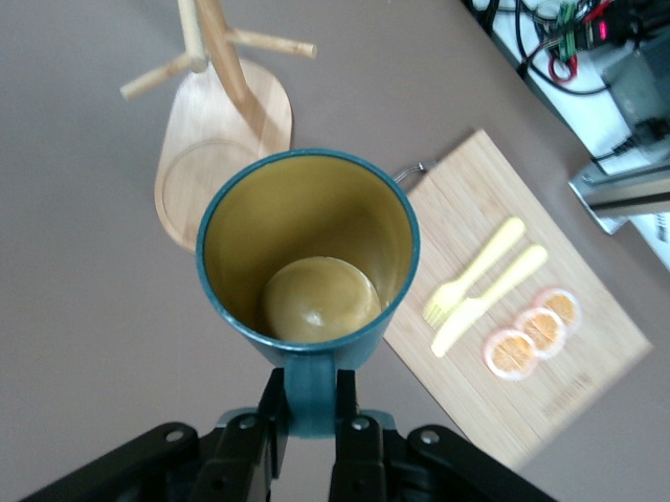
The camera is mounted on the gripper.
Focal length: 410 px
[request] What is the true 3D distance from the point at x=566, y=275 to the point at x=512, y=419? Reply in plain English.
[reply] approx 18.2 cm
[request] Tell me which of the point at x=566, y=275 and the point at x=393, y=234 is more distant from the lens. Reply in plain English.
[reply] The point at x=566, y=275 is farther.
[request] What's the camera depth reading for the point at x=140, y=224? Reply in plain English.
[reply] Depth: 44.5 cm.
